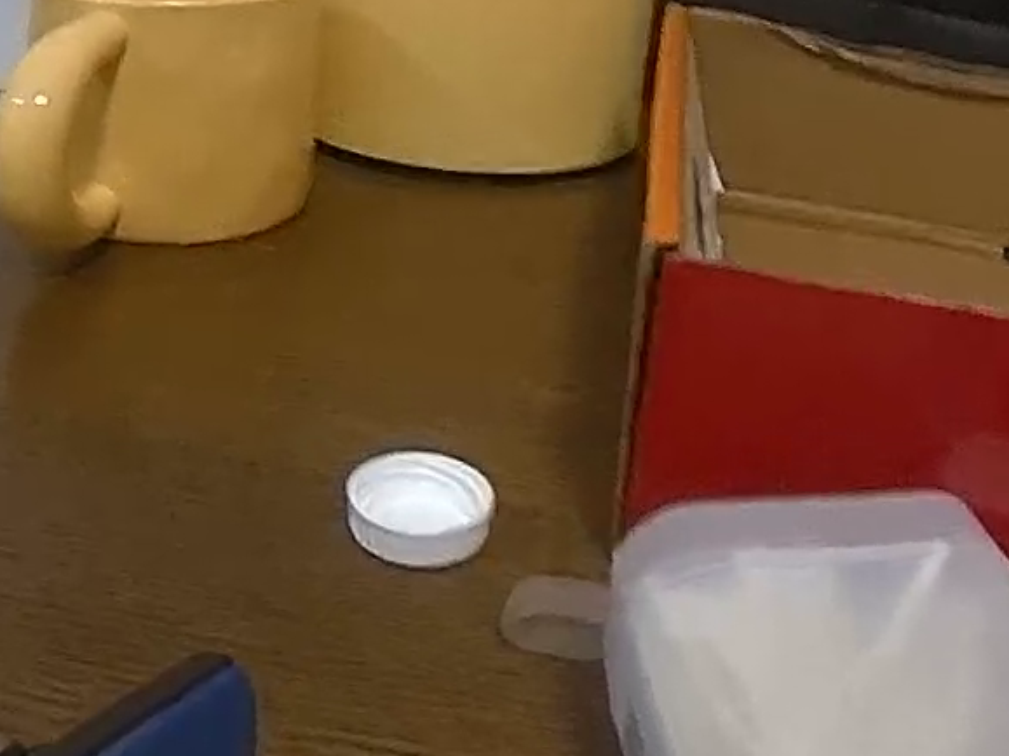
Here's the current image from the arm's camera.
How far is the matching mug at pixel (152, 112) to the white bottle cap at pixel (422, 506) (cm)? 17.0
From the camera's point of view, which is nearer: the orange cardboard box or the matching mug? matching mug
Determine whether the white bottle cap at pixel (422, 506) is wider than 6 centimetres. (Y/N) N
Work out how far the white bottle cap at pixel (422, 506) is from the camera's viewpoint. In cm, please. 26.4
